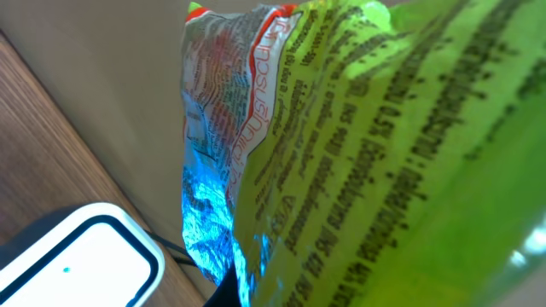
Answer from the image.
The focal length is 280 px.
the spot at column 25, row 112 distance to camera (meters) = 0.232
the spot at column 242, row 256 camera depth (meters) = 0.071
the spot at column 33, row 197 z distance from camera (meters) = 0.227
